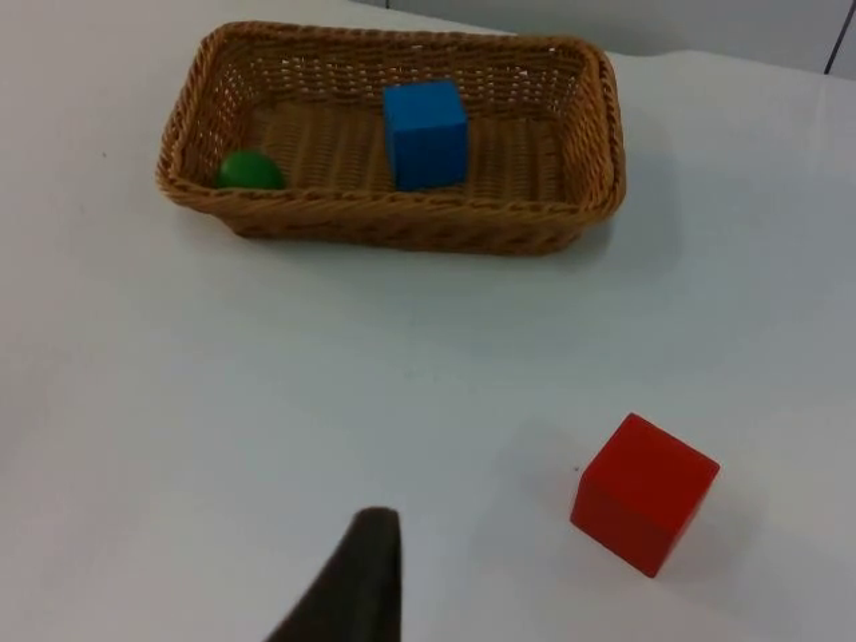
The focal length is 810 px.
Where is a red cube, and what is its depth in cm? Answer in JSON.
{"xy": [644, 491], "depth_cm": 37.3}
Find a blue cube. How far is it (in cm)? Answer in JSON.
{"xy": [427, 134], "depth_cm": 52.7}
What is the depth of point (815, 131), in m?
0.629
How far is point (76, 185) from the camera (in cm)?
59.5
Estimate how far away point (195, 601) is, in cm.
39.7
